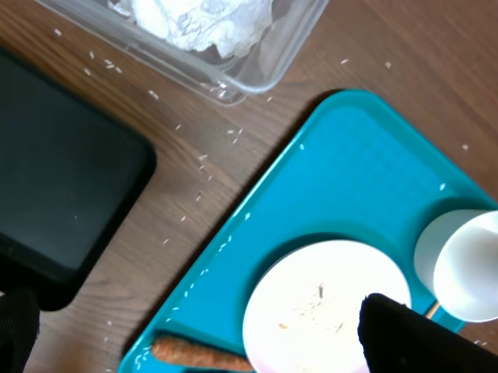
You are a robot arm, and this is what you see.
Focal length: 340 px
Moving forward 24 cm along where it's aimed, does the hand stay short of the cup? Nope.
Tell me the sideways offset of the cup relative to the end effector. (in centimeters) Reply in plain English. 26.0 cm to the right.
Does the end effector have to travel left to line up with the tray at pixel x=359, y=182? Nope.
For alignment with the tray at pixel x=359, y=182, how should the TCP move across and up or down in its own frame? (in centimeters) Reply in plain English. You'd move 16.7 cm to the right and 7.9 cm down.
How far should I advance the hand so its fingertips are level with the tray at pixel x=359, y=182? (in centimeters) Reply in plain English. Still 24.9 cm.
